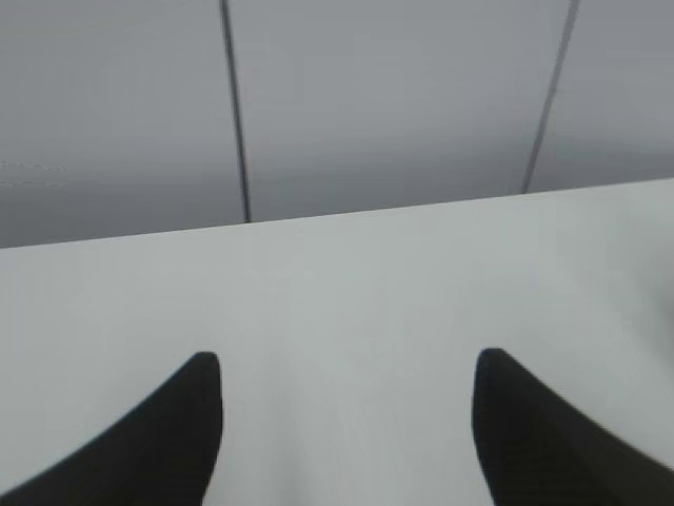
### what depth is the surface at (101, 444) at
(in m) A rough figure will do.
0.08 metres

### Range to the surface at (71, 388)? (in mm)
371 millimetres

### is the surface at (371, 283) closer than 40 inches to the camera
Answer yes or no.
yes

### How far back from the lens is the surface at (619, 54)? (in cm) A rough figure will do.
63 centimetres

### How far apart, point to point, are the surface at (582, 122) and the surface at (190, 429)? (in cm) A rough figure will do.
70 centimetres

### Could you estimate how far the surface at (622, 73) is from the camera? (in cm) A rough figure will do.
65 centimetres

